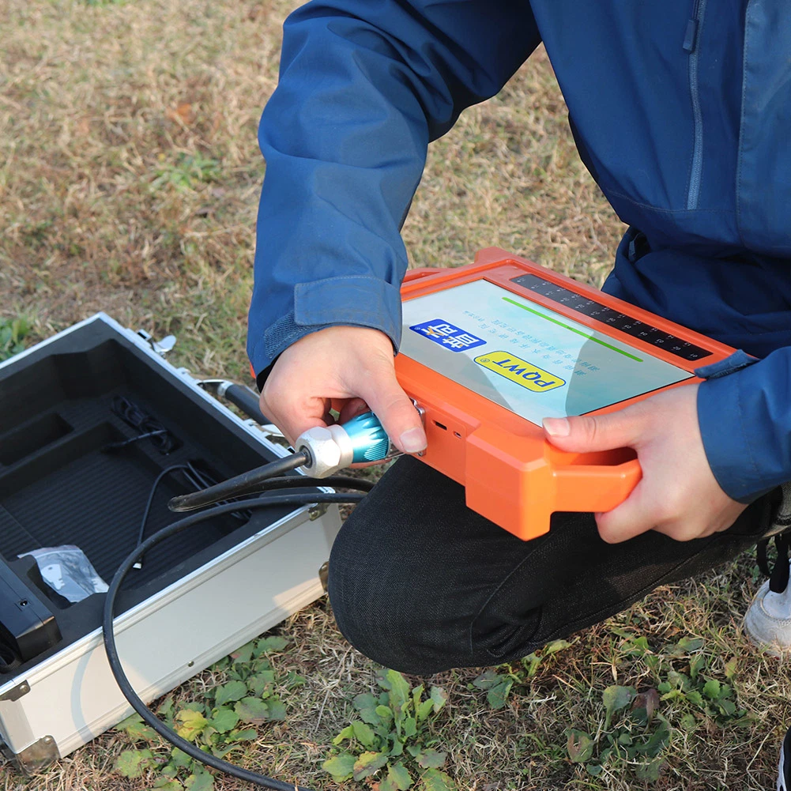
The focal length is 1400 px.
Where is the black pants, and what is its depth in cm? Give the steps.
Pixel: (491, 574)
Edges: (329, 583), (766, 529)
Size in pixels = sqrt((766 - 329)^2 + (583 - 529)^2) = 440 px
True size: about 35.8 cm
Depth = focal length * true size / size in pixels = 1400 * 35.8 / 440 = 113.9 cm
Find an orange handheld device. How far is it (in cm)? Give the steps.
Pixel: (531, 375)
Edges: (403, 337), (699, 380)
Size in pixels = sqrt((699 - 403)^2 + (380 - 337)^2) = 299 px
True size: about 22.6 cm
Depth = focal length * true size / size in pixels = 1400 * 22.6 / 299 = 105.8 cm
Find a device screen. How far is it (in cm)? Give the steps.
Pixel: (526, 353)
Edges: (403, 318), (690, 377)
Size in pixels = sqrt((690 - 403)^2 + (377 - 318)^2) = 293 px
True size: about 22.6 cm
Depth = focal length * true size / size in pixels = 1400 * 22.6 / 293 = 108.0 cm
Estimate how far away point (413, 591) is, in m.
1.125
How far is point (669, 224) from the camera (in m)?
1.091
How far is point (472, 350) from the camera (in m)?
1.079
